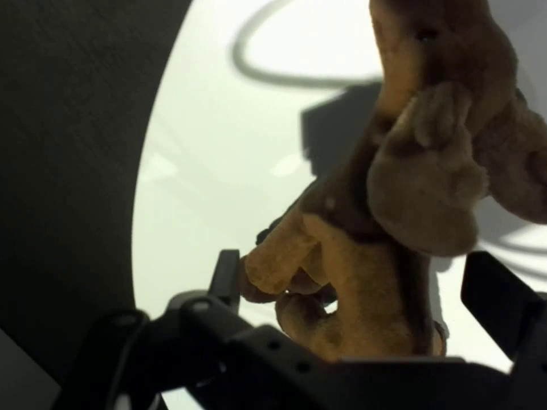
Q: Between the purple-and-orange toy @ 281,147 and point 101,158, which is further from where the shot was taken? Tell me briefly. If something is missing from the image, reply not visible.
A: not visible
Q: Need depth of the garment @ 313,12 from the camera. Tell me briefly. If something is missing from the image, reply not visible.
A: not visible
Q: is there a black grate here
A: No.
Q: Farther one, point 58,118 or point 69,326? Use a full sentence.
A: Ranking point 58,118 and point 69,326 by depth, the farther comes out as point 69,326.
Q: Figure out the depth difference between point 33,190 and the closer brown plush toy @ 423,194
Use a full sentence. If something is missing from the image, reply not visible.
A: The extra depth of point 33,190 over the brown plush toy @ 423,194 is 1.24 m.
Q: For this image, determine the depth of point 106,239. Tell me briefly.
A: Measured from the camera, point 106,239 is 1.42 m away.
